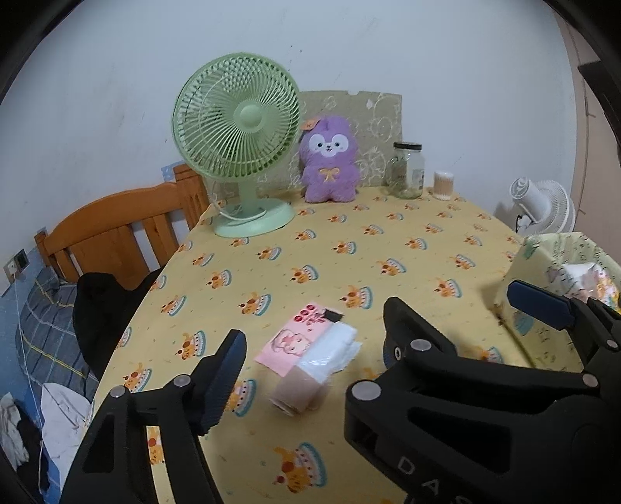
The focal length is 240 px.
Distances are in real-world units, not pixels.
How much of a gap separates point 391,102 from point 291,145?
0.367 metres

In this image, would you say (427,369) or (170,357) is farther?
(170,357)

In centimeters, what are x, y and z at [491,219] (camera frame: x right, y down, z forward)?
(41.8, -12.1, 43.5)

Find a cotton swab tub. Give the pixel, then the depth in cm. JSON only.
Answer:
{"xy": [444, 185], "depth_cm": 52.5}

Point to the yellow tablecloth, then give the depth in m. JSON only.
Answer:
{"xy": [349, 248], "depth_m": 0.362}

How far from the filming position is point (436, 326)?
22.0 cm

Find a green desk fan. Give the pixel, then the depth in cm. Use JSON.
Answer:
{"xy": [237, 144], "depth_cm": 30.1}

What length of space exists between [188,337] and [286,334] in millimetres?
115

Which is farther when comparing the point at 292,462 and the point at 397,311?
the point at 292,462

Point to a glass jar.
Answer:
(406, 171)

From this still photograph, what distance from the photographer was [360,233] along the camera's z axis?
401mm

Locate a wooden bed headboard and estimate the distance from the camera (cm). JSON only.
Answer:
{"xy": [117, 229], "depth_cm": 58.5}

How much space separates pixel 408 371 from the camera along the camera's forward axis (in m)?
0.065

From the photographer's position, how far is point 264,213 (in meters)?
0.457

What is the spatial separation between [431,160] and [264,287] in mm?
629

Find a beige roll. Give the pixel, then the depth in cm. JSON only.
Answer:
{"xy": [297, 392], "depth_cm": 16.4}

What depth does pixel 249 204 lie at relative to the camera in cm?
46.3

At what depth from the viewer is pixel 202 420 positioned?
0.061 meters

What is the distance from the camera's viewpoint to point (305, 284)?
0.979 feet

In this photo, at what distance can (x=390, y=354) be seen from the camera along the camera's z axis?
90 mm

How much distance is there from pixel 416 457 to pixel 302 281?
26.8 centimetres

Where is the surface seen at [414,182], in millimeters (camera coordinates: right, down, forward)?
(248, -219, 520)

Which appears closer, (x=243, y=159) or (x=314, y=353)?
(x=314, y=353)
